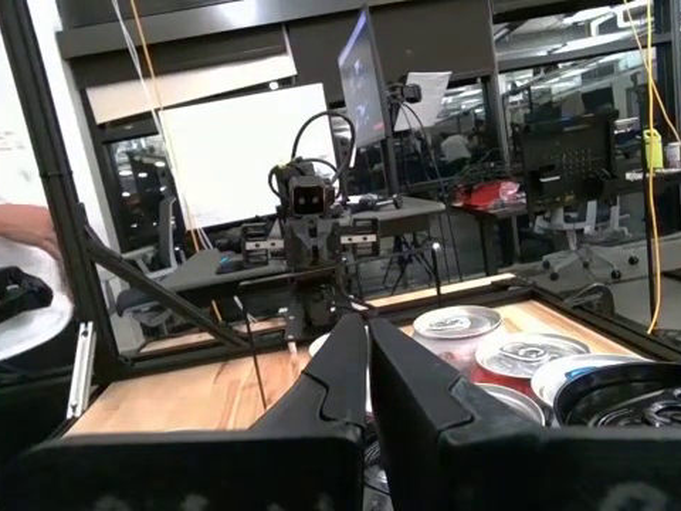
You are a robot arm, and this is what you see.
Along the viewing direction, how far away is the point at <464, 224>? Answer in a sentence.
The estimated depth of the point at <464, 224> from the camera is 350.0 cm.
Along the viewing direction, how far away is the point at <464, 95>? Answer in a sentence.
The estimated depth of the point at <464, 95> from the camera is 369.3 cm.
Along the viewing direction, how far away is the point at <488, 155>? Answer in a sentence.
The estimated depth of the point at <488, 155> from the camera is 375.6 cm.
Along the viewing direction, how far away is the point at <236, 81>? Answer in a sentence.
The estimated depth of the point at <236, 81> from the camera is 346.8 cm.
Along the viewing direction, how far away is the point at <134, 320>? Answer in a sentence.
The estimated depth of the point at <134, 320> from the camera is 285.1 cm.
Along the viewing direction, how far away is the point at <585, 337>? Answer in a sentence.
The estimated depth of the point at <585, 337> from the camera is 61.2 cm.
